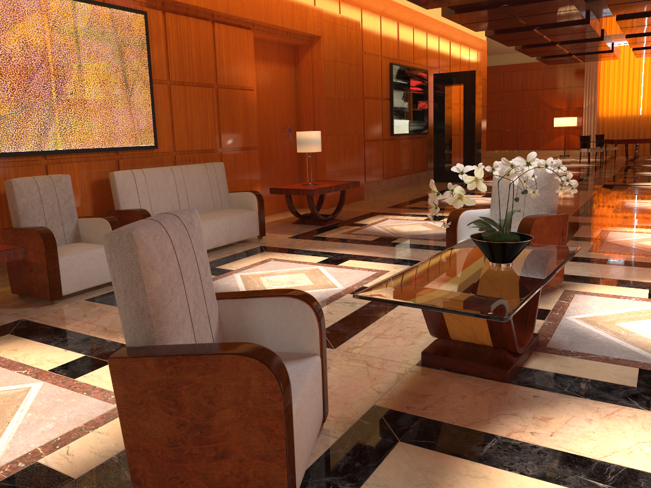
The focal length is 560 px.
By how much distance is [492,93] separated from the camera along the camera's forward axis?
23569mm

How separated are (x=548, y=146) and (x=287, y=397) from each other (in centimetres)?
2320

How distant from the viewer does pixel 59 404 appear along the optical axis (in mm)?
2704

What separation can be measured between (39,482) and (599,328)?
3091 mm

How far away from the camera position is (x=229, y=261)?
5.65 meters

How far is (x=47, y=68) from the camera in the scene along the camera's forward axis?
5.09 metres

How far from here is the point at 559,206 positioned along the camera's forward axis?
872 cm

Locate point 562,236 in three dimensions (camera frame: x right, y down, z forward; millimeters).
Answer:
(1802, 111, 4287)

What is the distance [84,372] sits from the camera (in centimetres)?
307

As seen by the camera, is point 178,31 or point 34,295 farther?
point 178,31

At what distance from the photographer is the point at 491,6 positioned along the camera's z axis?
32.3 feet

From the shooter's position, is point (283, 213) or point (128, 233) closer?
point (128, 233)

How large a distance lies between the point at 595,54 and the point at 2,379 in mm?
17873

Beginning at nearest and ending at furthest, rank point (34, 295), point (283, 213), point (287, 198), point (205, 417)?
point (205, 417), point (34, 295), point (287, 198), point (283, 213)

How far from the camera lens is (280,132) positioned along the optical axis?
8892 millimetres

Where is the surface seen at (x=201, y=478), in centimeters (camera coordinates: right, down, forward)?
(-39, 81, 177)

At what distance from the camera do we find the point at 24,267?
4405 millimetres

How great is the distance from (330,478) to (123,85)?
489 centimetres

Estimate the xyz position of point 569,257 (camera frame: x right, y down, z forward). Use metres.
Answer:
(1.41, 0.21, 3.24)

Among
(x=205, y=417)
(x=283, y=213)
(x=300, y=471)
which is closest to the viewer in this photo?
(x=205, y=417)

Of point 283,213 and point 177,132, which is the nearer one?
point 177,132

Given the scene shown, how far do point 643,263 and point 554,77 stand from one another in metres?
19.3

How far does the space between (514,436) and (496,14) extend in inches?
380
